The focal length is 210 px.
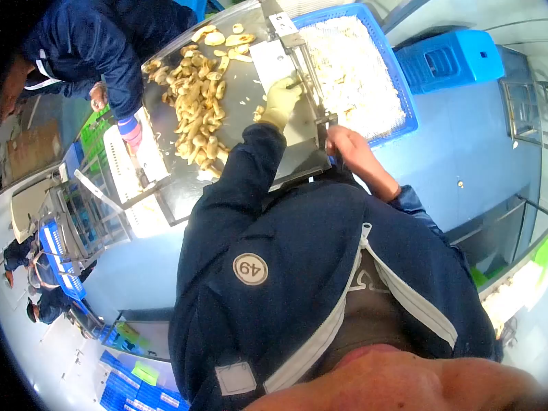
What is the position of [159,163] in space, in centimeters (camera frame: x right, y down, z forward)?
(-38.5, -13.7, 61.9)

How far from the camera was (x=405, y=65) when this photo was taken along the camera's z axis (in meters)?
0.83

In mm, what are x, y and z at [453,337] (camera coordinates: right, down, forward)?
(144, 113, 100)

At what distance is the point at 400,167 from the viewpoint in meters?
1.26

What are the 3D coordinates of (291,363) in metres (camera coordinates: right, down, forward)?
(0.008, 0.109, 0.115)

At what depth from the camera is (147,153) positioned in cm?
60.5

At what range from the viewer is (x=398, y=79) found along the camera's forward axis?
0.59m

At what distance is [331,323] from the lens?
0.13 metres

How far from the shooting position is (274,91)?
0.42 metres

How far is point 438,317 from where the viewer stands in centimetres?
10.6

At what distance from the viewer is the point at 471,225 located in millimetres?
1161

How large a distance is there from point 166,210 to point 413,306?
754 mm

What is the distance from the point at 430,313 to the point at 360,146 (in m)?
0.29

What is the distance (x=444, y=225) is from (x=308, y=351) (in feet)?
5.75

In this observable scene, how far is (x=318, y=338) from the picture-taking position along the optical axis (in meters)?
0.12
